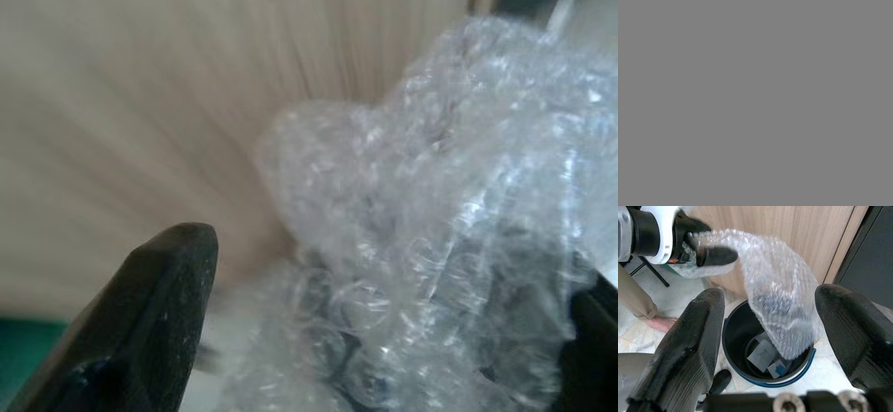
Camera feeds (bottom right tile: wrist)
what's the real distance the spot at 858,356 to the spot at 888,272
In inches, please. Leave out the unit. 22.8
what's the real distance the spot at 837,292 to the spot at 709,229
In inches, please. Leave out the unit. 7.8
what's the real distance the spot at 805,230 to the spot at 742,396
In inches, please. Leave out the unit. 15.4
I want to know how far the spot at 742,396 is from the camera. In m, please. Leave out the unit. 0.056
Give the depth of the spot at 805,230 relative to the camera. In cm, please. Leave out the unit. 37.7
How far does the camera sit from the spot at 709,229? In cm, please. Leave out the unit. 22.5
